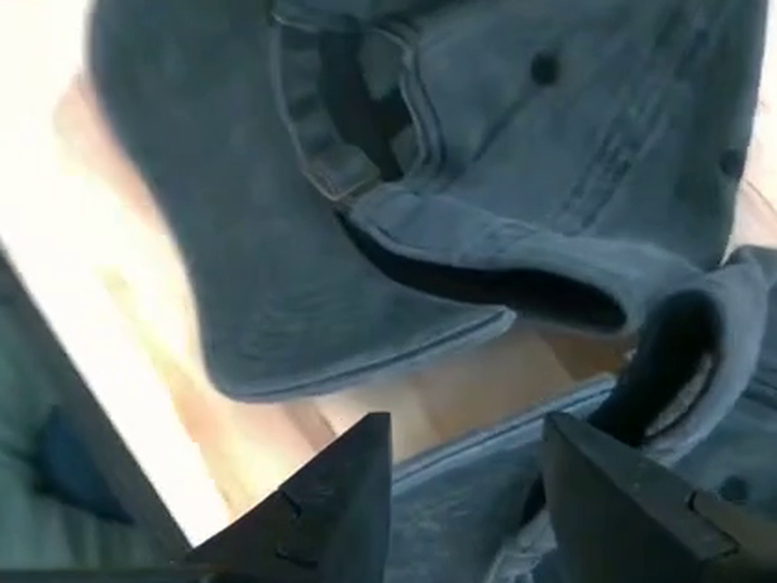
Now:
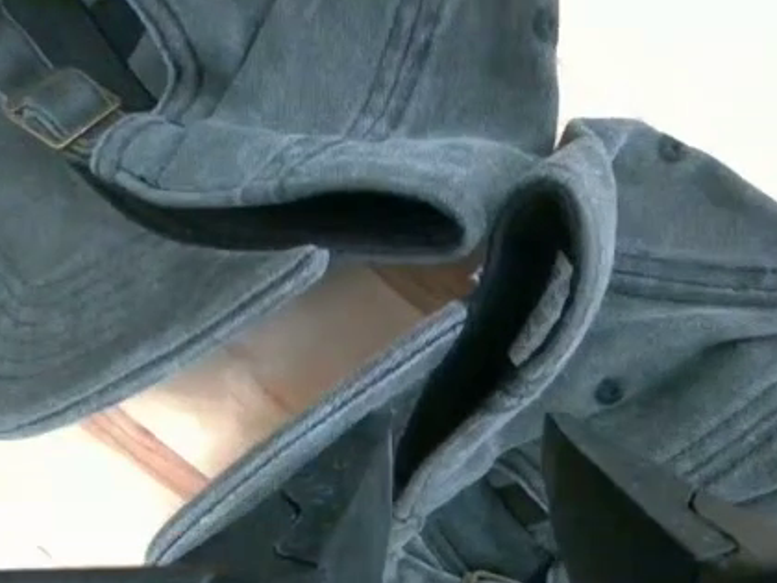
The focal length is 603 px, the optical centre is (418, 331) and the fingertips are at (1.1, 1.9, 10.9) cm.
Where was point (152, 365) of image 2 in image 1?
[364, 370]
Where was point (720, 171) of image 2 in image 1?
out of view
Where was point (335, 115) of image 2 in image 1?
[541, 209]
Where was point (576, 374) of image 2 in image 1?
[704, 463]
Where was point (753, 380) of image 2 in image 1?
out of view
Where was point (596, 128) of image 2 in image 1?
[760, 257]
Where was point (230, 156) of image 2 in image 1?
[455, 227]
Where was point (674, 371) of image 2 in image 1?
out of view
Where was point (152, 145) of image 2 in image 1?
[398, 208]
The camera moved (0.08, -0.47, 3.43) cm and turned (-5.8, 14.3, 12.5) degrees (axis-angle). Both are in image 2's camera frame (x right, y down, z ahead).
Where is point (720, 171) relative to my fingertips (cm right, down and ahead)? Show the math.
Match in image 1: out of view, so can't triangulate
Depth by eye ~ 15.2 cm
Right of the camera = (x - centre x) * depth / focal length = (720 - 418) * 15.2 / 603 = 7.6 cm
Down from the camera = (y - centre y) * depth / focal length = (171 - 331) * 15.2 / 603 = -4.0 cm
Offset = (right, down, depth) - fingertips = (7.6, -4.0, 15.2) - (1.1, 1.9, 10.9) = (6.5, -5.9, 4.3) cm
Between the fingers? no
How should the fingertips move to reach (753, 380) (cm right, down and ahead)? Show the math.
Match in image 1: out of view, so can't triangulate
Depth by eye ~ 15.6 cm
Right of the camera = (x - centre x) * depth / focal length = (753 - 418) * 15.6 / 603 = 8.7 cm
Down from the camera = (y - centre y) * depth / focal length = (380 - 331) * 15.6 / 603 = 1.3 cm
Offset = (right, down, depth) - fingertips = (8.7, 1.3, 15.6) - (1.1, 1.9, 10.9) = (7.6, -0.6, 4.7) cm
Between the fingers? no
